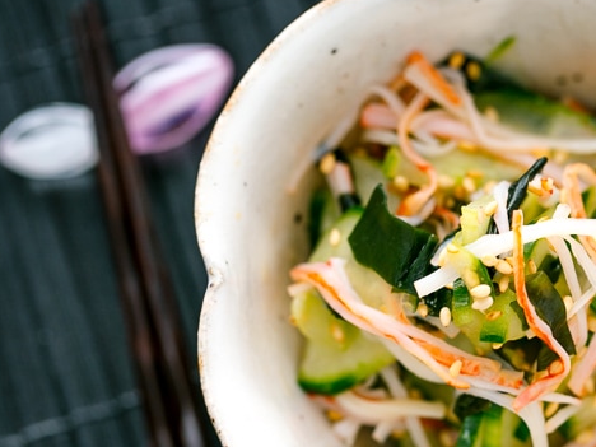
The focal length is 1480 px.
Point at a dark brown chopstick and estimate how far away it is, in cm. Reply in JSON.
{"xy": [159, 354], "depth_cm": 28.5}
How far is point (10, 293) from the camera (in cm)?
29.8
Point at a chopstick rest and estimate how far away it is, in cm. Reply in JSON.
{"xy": [143, 105], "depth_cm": 29.8}
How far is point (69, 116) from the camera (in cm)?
29.9
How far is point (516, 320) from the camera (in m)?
0.23
